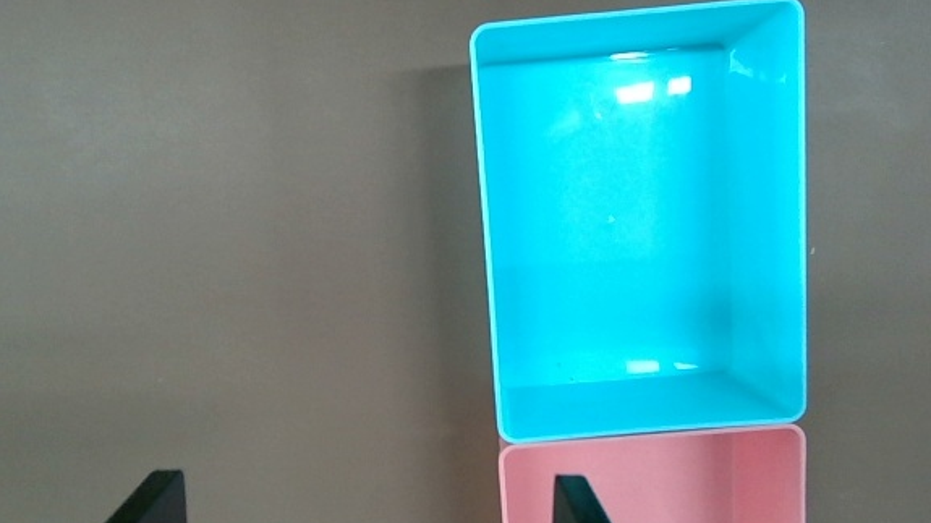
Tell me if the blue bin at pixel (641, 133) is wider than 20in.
No

